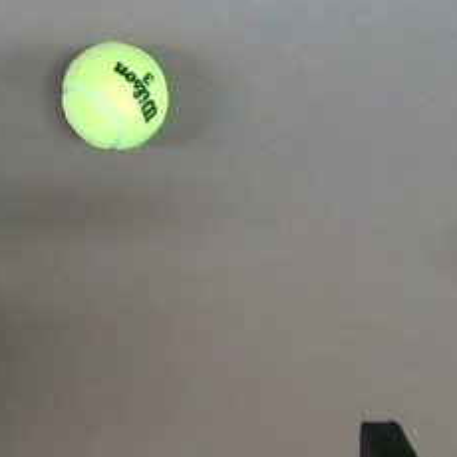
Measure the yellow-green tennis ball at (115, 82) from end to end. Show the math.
Real size ≈ 6.5 cm
Endpoints: (115, 42), (115, 148)
Apparent size = 148 − 42 = 106 px
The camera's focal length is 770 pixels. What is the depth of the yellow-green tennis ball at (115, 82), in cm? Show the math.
Distance from the camera = focal length × real size ÷ apparent size = 770 × 6.5 ÷ 106 = 47.2 cm
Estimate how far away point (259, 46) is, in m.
0.52
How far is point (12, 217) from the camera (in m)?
0.55
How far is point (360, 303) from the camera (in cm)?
56.3
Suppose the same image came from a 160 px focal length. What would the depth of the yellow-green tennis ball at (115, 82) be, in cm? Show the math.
Distance from the camera = focal length × real size ÷ apparent size = 160 × 6.5 ÷ 106 = 9.8 cm
